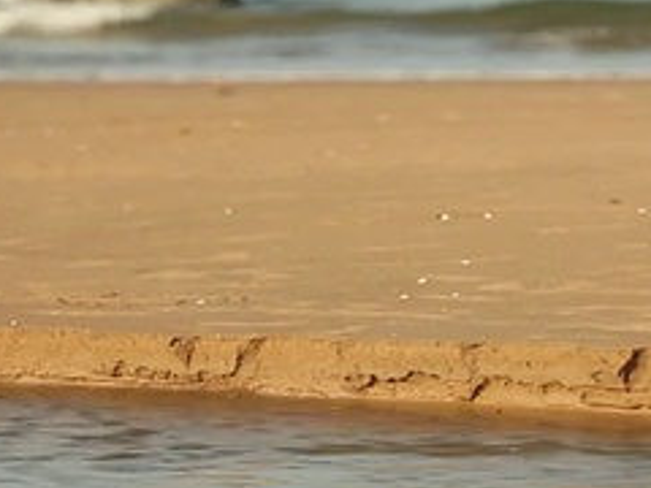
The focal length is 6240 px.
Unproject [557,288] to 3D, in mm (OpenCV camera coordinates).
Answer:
(675, 130, 18144)

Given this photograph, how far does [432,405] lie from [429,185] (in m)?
8.83

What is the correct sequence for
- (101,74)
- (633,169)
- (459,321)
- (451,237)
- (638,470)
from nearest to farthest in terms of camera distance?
(638,470) < (459,321) < (451,237) < (633,169) < (101,74)

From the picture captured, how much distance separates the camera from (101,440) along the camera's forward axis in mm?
15021

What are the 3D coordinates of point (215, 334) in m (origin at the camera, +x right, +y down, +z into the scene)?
(-0.29, 0.24, 16.47)

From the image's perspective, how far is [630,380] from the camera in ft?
51.0

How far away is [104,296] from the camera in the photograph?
18213mm

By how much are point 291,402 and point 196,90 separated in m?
22.4

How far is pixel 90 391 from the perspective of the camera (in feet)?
53.5

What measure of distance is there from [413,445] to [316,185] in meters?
10.1

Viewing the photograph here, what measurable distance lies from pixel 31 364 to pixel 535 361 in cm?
161

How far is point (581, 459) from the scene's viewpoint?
14371 mm

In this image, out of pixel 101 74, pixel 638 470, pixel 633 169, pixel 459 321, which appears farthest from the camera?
pixel 101 74

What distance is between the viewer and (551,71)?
150 ft

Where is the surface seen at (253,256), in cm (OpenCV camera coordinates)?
(-23, 4, 2016)

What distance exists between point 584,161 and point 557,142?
2.01 m

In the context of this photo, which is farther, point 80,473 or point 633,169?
point 633,169

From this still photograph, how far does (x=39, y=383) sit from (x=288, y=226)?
5.37 meters

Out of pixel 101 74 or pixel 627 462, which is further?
pixel 101 74

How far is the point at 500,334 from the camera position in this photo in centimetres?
1623

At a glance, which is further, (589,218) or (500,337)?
(589,218)

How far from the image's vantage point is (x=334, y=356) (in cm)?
1605

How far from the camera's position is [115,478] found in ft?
46.4
